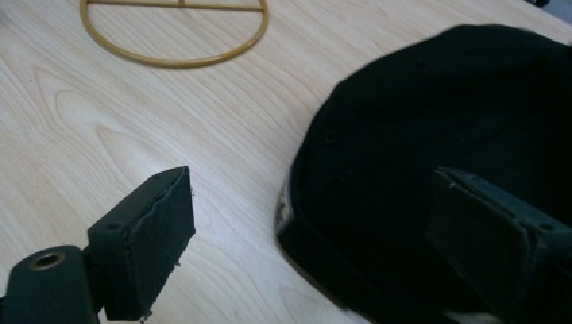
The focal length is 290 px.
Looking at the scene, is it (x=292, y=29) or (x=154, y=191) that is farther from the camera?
(x=292, y=29)

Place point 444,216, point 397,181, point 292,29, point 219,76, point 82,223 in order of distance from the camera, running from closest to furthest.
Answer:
point 444,216 → point 397,181 → point 82,223 → point 219,76 → point 292,29

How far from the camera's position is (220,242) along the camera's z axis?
0.17m

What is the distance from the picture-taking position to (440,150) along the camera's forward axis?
129mm

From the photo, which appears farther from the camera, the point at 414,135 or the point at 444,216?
the point at 414,135

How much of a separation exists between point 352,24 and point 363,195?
215 mm

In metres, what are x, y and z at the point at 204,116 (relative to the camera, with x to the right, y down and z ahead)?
(-0.058, -0.032, 0.208)

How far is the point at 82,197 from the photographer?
0.548ft

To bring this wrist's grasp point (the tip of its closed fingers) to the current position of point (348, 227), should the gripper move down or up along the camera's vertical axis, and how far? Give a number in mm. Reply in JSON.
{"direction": "down", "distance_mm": 25}

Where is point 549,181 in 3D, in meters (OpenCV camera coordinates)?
(0.104, 0.008, 0.114)

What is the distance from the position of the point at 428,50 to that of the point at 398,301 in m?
0.12

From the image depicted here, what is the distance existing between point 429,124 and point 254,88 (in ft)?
0.45

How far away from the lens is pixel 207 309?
149mm

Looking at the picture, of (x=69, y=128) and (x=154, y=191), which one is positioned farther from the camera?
(x=69, y=128)

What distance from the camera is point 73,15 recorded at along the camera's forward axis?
239mm

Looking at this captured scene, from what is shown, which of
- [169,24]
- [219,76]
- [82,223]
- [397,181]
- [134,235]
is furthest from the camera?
[169,24]

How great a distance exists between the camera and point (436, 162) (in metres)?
0.13

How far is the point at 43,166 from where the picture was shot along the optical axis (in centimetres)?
17.2

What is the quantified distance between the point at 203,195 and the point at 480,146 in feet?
0.48

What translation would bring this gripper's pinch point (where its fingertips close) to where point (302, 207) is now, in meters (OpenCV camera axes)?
(0.000, 0.016, 0.036)

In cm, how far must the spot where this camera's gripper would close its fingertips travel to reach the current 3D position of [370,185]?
4.2

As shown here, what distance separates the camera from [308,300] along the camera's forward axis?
0.520ft

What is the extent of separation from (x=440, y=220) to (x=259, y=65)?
0.20 meters

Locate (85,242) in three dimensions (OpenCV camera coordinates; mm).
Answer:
(-107, 43, 155)

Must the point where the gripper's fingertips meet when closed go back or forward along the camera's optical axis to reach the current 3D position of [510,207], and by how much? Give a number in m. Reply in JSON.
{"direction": "back", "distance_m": 0.047}

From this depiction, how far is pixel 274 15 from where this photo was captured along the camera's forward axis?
27.9cm

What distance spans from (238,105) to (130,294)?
0.17 metres
